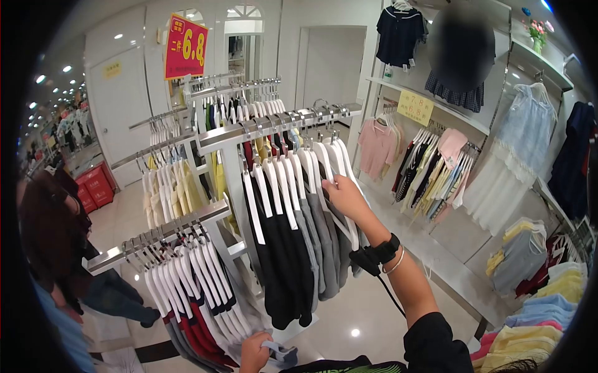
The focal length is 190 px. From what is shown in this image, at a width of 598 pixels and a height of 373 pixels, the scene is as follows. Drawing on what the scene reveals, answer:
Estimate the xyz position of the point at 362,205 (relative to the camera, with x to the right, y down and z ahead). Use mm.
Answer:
(92, 39, 331)

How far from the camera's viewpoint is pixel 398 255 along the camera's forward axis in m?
0.297

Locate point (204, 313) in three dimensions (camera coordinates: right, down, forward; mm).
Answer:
(-240, 297, 316)

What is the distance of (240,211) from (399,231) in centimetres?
190.7

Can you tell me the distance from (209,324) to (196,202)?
53.7 centimetres

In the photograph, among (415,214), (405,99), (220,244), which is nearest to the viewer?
(220,244)

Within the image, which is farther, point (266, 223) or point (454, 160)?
point (454, 160)

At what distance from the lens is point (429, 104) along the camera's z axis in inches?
44.98

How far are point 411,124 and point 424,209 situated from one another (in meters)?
0.831

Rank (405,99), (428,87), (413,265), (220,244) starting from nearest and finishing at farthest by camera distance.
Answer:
(413,265)
(220,244)
(428,87)
(405,99)

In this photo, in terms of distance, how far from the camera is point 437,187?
3.962ft

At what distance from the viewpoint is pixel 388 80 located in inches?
62.96

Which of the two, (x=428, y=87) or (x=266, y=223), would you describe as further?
(x=428, y=87)

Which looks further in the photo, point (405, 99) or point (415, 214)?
point (415, 214)

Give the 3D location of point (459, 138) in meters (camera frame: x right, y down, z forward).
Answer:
(1.054, -0.318, 1.037)

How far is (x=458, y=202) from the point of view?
107.4 centimetres

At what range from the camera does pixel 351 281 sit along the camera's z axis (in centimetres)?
115.6

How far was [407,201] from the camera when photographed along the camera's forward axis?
154.8 cm

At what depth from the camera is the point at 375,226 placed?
31.4 cm

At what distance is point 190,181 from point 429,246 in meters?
2.061

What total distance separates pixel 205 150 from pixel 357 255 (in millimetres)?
320

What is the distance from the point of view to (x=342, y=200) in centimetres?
34.2

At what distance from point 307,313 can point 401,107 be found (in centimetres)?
154.5
